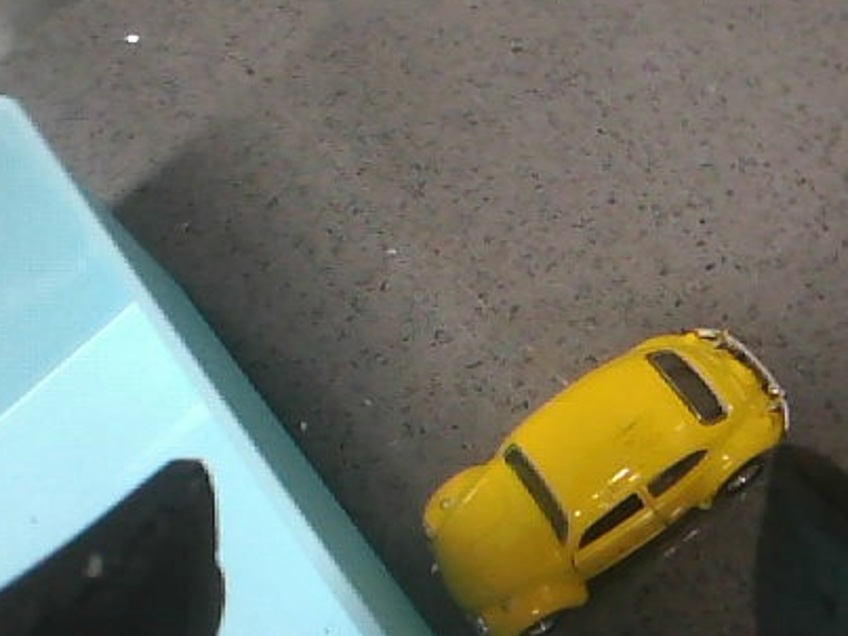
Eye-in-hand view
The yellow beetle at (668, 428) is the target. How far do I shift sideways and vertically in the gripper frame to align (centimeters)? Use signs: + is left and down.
-5.1, 5.7
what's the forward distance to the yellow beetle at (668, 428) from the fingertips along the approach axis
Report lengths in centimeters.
13.9
